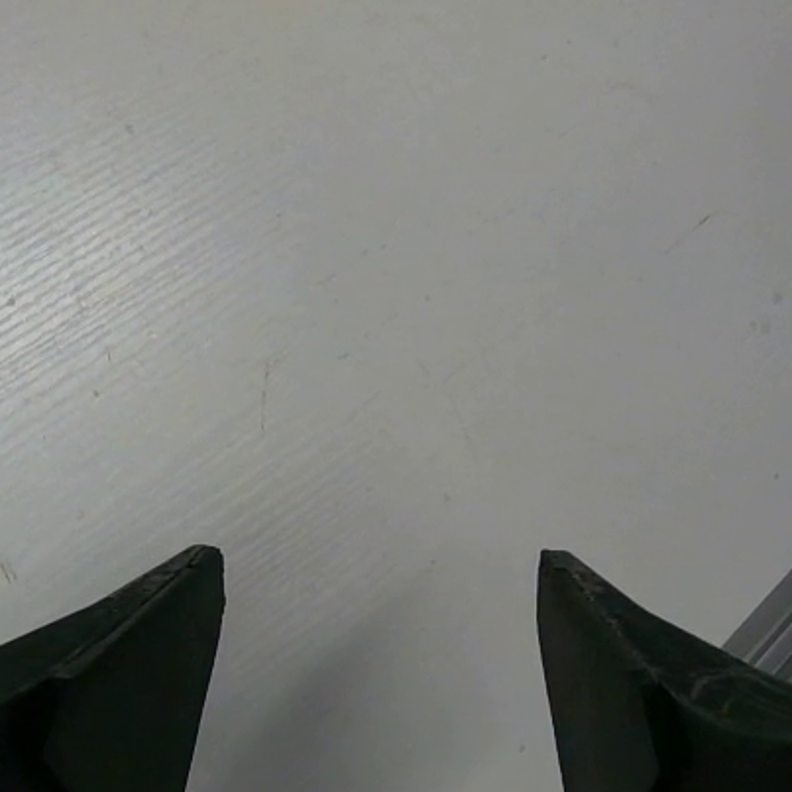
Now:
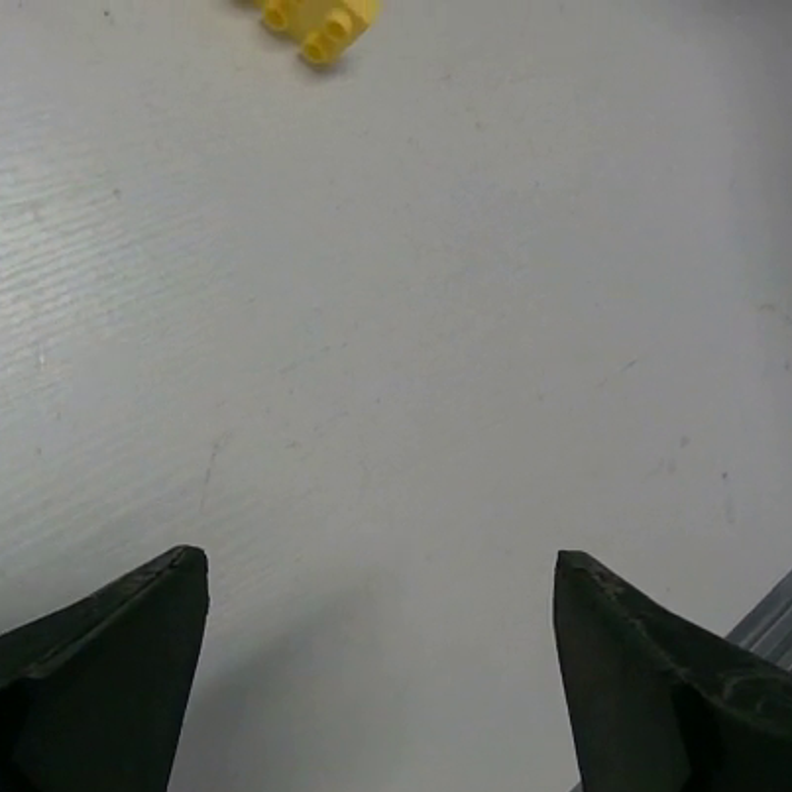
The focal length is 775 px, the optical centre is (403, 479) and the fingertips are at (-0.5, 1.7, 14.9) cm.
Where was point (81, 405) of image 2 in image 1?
[129, 343]
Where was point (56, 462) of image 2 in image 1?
[115, 402]
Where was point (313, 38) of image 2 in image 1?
out of view
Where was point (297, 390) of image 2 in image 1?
[342, 298]
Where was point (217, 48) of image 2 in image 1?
out of view
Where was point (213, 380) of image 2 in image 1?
[254, 300]
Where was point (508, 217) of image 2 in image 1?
[542, 82]
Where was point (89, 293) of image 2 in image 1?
[118, 232]
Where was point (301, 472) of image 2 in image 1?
[359, 382]
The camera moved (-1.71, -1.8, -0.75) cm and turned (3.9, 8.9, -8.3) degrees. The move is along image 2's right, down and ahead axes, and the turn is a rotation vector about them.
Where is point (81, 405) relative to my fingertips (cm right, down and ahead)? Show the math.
Match in image 1: (129, 343)
Lens distortion: small
With the camera's turn undone = (129, 343) rotated by (-3.9, -8.9, 8.3) degrees = (10, 340)
Parallax in x = 10 - 81 = -71 px
Pixels from centre = 10 - 403 = -393 px
Depth = (focal length * move right - pixels from centre * move ahead) / parallax = (775 * (-1.71) - (-393) * (-0.75)) / (-71) = (-1325.25 - 294.75) / (-71) = -1620 / (-71) = 22.8 cm
Right of the camera = (x - centre x) * depth / focal length = (81 - 403) * 22.8 / 775 = -9.5 cm
Down from the camera = (y - centre y) * depth / focal length = (405 - 479) * 22.8 / 775 = -2.2 cm
Offset = (right, down, depth) - fingertips = (-9.5, -2.2, 22.8) - (-0.5, 1.7, 14.9) = (-9.0, -3.9, 7.9) cm
Would the fingertips close on that exact spot? no
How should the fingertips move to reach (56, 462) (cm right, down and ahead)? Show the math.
Match in image 1: (115, 402)
Lens distortion: small
With the camera's turn undone = (115, 402) rotated by (-3.9, -8.9, 8.3) degrees = (-17, 399)
Parallax in x = -17 - 56 = -73 px
Pixels from centre = -17 - 403 = -420 px
Depth = (focal length * move right - pixels from centre * move ahead) / parallax = (775 * (-1.71) - (-420) * (-0.75)) / (-73) = (-1325.25 - 315) / (-73) = -1640.25 / (-73) = 22.5 cm
Right of the camera = (x - centre x) * depth / focal length = (56 - 403) * 22.5 / 775 = -10.1 cm
Down from the camera = (y - centre y) * depth / focal length = (462 - 479) * 22.5 / 775 = -0.5 cm
Offset = (right, down, depth) - fingertips = (-10.1, -0.5, 22.5) - (-0.5, 1.7, 14.9) = (-9.6, -2.2, 7.6) cm
Would the fingertips close on that exact spot? no
